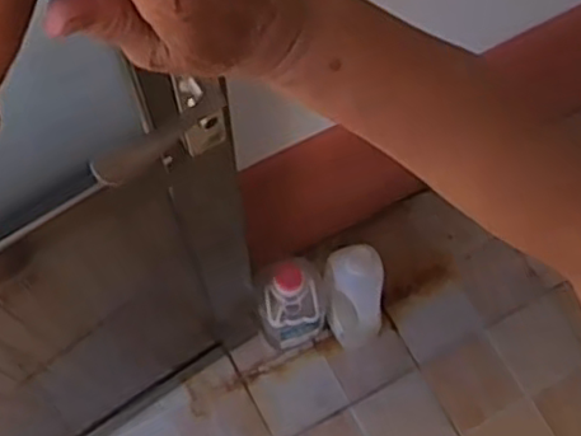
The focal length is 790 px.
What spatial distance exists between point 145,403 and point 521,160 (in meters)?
1.194

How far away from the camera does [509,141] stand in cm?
38.6

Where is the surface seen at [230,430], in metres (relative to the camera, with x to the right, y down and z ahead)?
(-0.110, 0.391, 1.453)

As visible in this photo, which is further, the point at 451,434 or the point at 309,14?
the point at 451,434

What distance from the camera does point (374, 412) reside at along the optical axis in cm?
146.5

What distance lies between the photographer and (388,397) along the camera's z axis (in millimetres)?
1473

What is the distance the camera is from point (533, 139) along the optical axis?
0.390 meters

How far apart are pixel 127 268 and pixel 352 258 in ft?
1.551

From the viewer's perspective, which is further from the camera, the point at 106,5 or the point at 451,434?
the point at 451,434

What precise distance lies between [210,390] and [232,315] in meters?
0.145

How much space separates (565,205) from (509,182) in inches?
1.14

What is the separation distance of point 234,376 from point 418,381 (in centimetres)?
34.7

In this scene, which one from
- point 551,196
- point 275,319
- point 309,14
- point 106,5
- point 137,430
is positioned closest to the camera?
point 106,5

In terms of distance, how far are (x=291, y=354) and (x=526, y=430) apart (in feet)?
1.551

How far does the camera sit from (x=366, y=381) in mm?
1481

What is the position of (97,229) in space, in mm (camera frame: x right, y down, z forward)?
(-365, 22, 1502)

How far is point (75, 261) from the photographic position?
4.962 feet

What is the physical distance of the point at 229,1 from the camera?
312mm

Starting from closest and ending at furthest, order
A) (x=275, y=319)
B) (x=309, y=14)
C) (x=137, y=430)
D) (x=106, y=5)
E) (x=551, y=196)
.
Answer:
(x=106, y=5) → (x=309, y=14) → (x=551, y=196) → (x=275, y=319) → (x=137, y=430)

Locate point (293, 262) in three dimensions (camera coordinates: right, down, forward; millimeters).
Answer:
(4, 76, 1351)

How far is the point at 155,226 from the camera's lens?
4.924ft

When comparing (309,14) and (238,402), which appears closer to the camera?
(309,14)

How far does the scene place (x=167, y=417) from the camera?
1457mm
